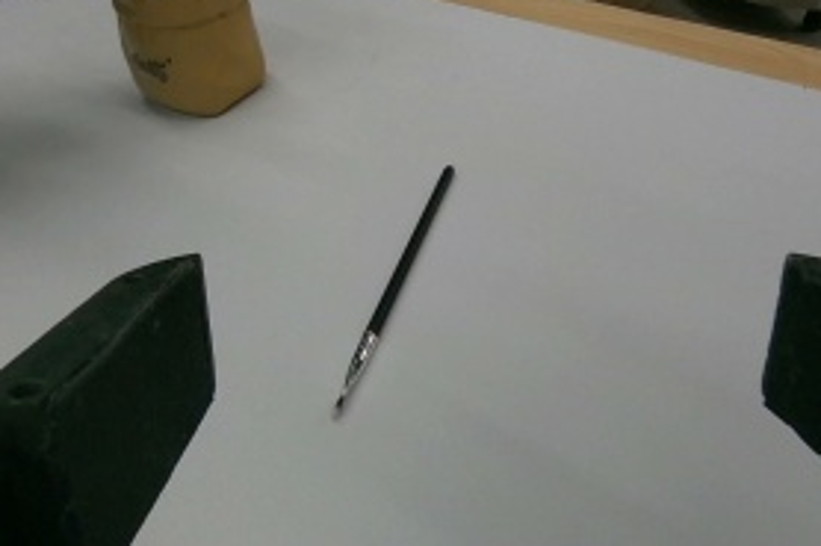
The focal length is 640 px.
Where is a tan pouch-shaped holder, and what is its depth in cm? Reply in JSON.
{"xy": [184, 28], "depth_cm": 35.1}
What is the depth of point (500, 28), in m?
0.455
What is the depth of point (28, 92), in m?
0.427
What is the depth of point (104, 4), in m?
0.534
